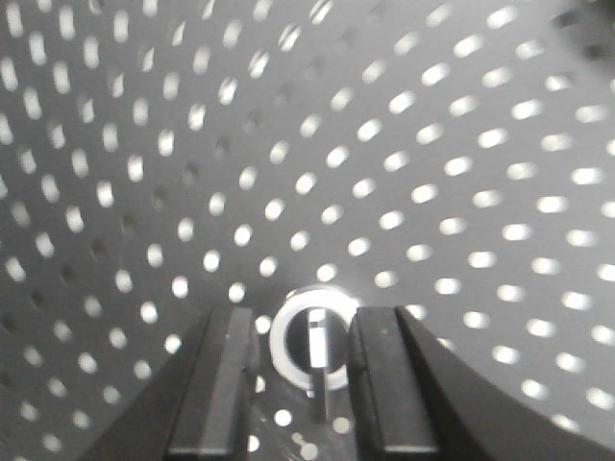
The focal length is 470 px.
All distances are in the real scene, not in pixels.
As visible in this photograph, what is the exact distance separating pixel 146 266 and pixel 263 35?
94mm

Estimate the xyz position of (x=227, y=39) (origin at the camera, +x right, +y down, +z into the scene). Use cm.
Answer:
(-2.8, -6.3, 17.0)

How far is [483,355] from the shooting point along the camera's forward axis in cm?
17.7

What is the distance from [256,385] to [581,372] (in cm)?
12.5

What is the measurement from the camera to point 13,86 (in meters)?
0.179

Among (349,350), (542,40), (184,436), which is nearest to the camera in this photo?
(184,436)

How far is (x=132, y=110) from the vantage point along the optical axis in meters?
0.177

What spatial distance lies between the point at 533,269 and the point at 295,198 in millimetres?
89

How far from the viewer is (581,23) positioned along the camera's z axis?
161 mm

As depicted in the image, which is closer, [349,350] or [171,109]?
[349,350]

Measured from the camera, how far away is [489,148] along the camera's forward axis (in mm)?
168

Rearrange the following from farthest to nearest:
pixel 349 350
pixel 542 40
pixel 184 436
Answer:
1. pixel 542 40
2. pixel 349 350
3. pixel 184 436

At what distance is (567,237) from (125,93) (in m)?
0.164

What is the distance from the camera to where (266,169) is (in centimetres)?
17.5

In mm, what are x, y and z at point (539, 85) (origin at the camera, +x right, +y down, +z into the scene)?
(79, -44, 162)

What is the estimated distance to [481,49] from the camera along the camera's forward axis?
0.163 m

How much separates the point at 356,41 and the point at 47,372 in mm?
166

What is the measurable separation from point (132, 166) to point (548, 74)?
0.149 meters

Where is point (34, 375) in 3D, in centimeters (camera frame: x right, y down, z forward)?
(-10.2, 6.0, 18.1)

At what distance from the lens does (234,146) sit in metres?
0.175

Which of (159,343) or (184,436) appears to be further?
(159,343)

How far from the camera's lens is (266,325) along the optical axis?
0.171m

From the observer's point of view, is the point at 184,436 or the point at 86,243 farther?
the point at 86,243
